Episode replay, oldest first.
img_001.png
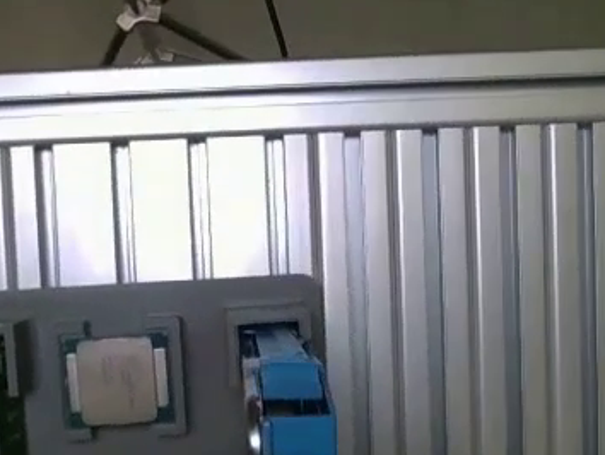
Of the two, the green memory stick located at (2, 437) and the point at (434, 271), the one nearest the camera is the green memory stick located at (2, 437).
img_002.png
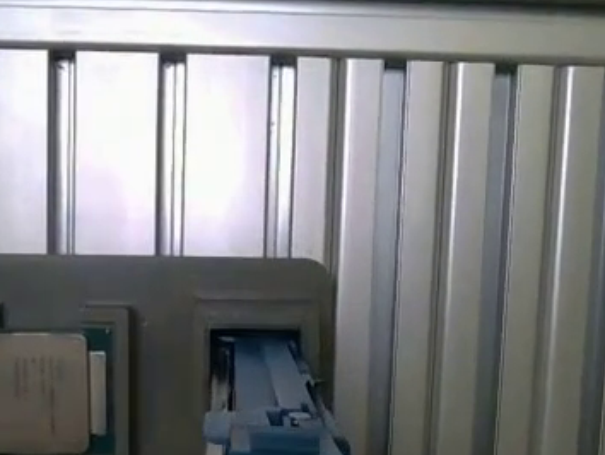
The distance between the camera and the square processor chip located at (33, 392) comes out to 21.1 cm.
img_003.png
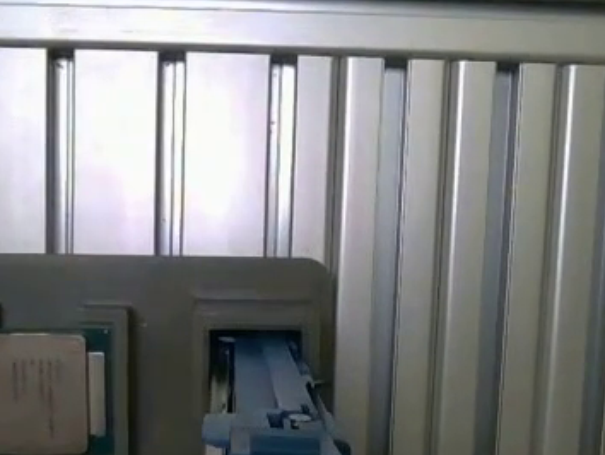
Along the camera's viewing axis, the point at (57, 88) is 23.2 cm out.
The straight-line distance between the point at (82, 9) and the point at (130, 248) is 8.3 cm.
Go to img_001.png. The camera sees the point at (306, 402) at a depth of 19.5 cm.
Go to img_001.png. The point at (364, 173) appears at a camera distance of 34.7 cm.
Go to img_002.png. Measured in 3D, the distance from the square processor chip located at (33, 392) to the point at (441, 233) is 15.2 cm.
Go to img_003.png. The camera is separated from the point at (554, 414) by 25.2 cm.
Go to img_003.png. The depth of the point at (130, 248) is 23.2 cm.
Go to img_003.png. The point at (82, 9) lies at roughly 23.1 cm from the camera.
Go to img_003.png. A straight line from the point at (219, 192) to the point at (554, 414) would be 14.6 cm long.
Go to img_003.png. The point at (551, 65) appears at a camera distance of 25.2 cm.
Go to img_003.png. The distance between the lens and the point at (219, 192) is 23.7 cm.
